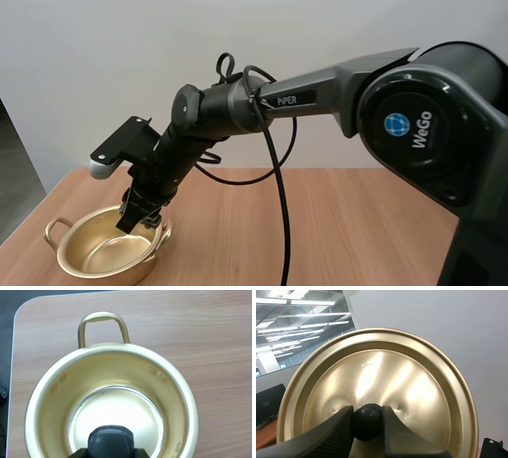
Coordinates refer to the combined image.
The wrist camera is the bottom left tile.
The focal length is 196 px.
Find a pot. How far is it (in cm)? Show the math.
Pixel: (39, 388)
Opposite edges: (33, 390), (194, 399)
Apparent size = √((194 − 33)² + (399 − 390)²) = 161 px
Real size ≈ 16.1 cm
Depth = focal length × real size ÷ apparent size = 196 × 16.1 ÷ 161 = 19.6 cm
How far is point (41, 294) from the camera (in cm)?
130.2
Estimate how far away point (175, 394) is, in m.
0.210
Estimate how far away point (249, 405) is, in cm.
27.5
